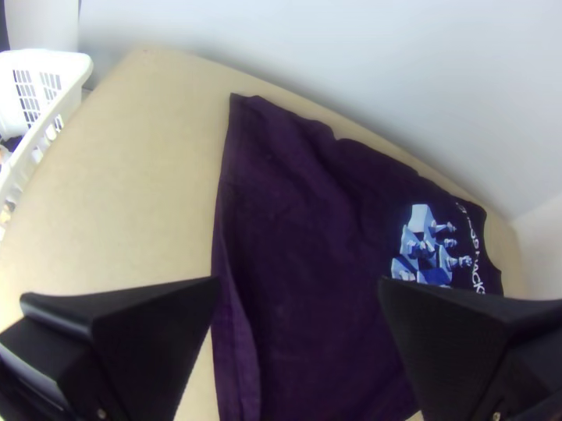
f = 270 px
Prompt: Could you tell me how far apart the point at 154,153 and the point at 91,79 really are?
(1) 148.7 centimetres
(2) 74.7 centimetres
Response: 2

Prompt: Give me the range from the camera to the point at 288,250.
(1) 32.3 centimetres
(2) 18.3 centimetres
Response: 1

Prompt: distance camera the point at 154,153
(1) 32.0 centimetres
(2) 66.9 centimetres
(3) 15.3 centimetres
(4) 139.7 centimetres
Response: 1

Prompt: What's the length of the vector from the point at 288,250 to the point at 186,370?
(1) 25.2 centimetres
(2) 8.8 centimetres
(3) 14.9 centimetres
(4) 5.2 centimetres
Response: 1

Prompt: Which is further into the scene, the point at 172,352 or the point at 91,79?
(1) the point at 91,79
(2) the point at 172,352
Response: 1

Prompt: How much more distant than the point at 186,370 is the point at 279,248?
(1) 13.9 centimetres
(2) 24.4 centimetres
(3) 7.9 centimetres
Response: 2

